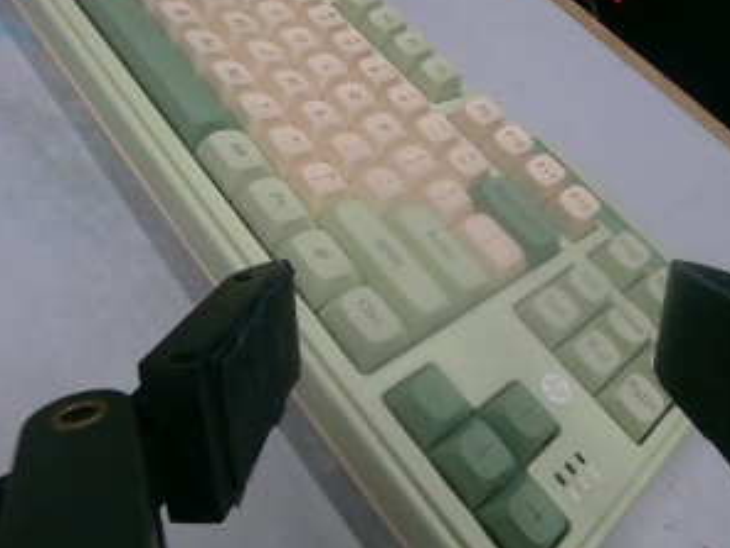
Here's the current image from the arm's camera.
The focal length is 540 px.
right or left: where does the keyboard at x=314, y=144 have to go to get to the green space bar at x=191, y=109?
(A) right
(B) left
(B) left
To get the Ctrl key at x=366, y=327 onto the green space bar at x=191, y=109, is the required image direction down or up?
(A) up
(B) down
(A) up
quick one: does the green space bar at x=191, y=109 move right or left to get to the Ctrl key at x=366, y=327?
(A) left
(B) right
(B) right
